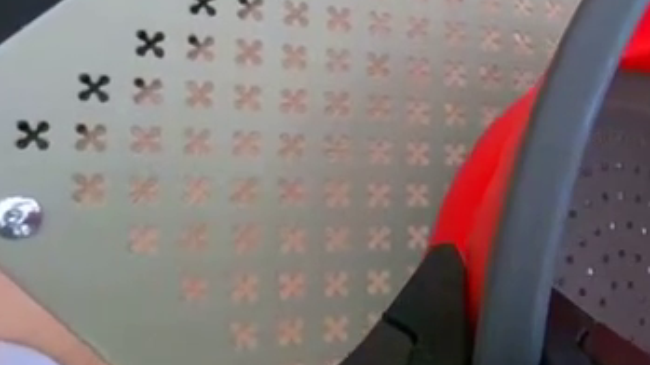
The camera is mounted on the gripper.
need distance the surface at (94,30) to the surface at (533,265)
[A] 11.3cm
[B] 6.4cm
[A] 11.3cm
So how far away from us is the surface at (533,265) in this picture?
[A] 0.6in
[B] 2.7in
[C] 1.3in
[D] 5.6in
[B] 2.7in
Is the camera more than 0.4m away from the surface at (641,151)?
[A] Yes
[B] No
[B] No
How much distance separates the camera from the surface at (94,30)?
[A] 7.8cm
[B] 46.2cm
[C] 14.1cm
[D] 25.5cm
[C] 14.1cm
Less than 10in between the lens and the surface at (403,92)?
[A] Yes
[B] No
[A] Yes
